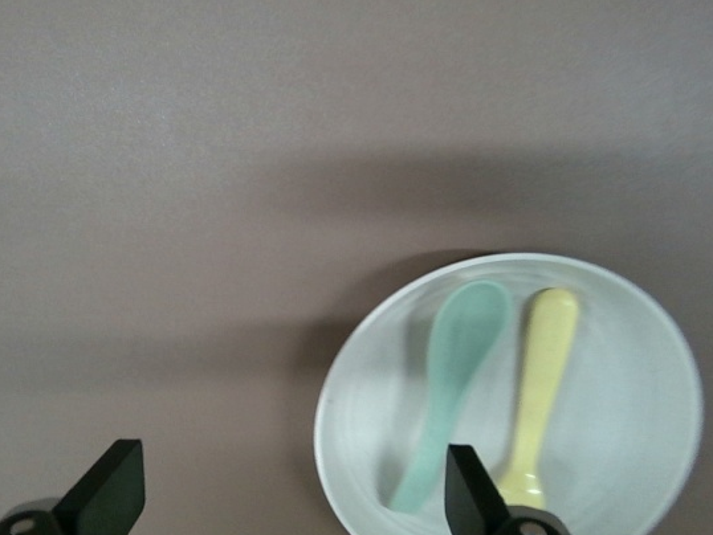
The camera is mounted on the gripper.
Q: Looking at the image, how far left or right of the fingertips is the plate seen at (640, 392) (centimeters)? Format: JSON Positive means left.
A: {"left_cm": -18.5}
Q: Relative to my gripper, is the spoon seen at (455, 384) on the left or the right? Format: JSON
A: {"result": "right"}
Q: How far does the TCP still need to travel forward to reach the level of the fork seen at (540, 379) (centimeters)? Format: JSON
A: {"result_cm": 11.3}
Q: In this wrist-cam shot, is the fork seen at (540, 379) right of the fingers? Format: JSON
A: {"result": true}
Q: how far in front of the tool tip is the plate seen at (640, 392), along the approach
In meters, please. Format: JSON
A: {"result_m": 0.120}
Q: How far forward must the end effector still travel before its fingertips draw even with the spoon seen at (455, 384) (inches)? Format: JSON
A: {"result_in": 4.2}
